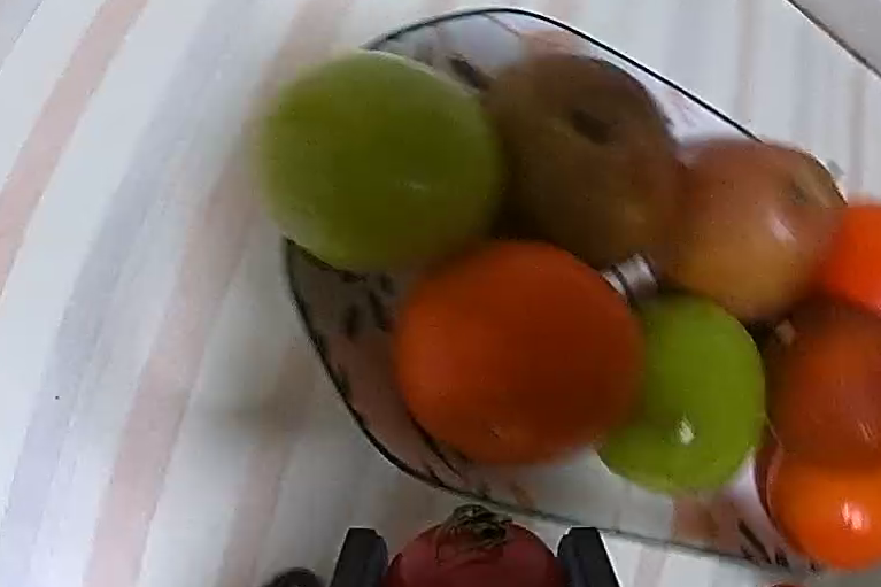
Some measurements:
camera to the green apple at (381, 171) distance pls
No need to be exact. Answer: 0.15 meters
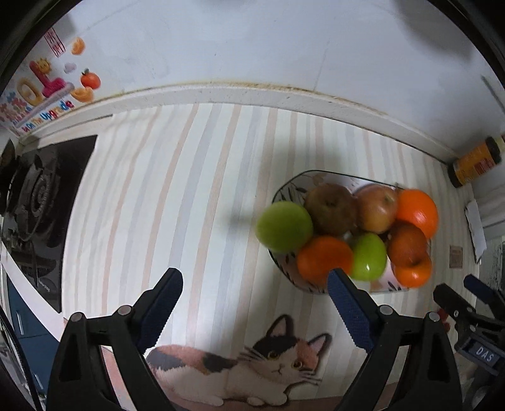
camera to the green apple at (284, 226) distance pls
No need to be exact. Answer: 0.18 meters
